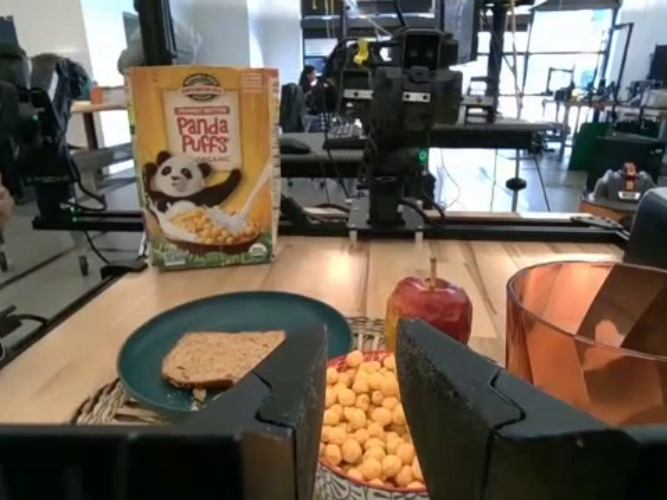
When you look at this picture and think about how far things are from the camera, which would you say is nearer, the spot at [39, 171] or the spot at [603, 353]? the spot at [603, 353]
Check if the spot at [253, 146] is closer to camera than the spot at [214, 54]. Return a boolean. true
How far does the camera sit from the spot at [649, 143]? 145.4 inches
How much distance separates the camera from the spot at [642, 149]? 146.7 inches
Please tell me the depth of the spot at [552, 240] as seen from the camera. 28.6 inches
